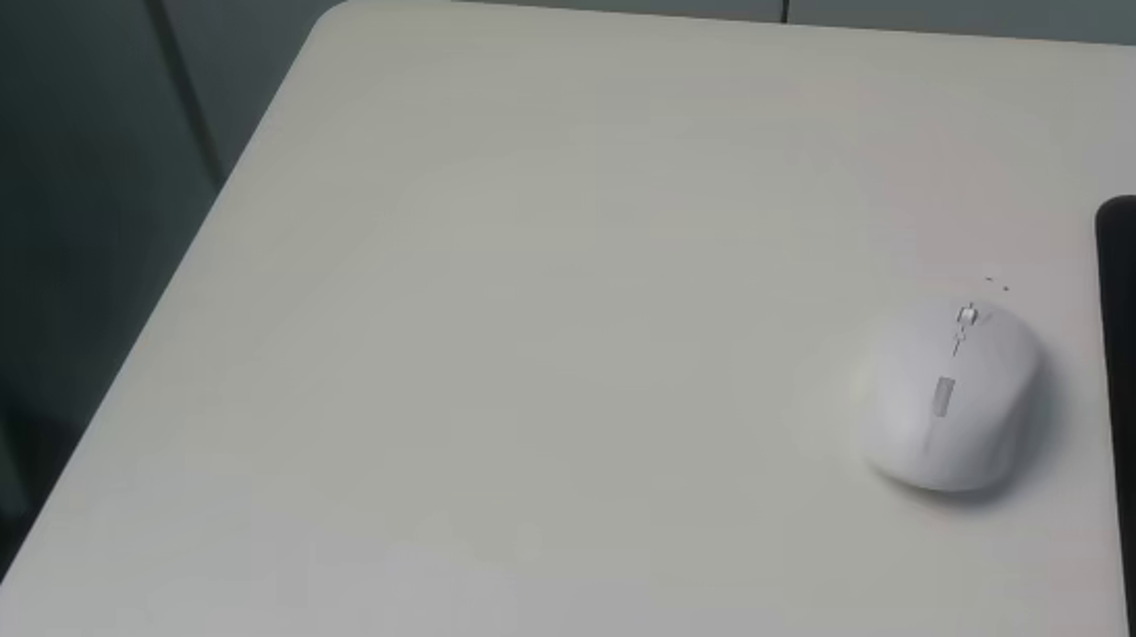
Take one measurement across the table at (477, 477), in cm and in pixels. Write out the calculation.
Actual size: about 38.8 cm
Opposite edges: (78, 451), (1116, 519)
Size in pixels = sqrt((1116 - 78)^2 + (519 - 451)^2) = 1040 px
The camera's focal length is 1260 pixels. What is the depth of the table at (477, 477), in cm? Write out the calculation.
Distance from the camera = focal length * actual size / size in pixels = 1260 * 38.8 / 1040 = 47.0 cm
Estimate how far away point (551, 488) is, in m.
0.472
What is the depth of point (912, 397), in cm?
47.0
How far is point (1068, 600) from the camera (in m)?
0.441
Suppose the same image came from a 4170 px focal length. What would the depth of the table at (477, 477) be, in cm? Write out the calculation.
Distance from the camera = focal length * actual size / size in pixels = 4170 * 38.8 / 1040 = 155.6 cm
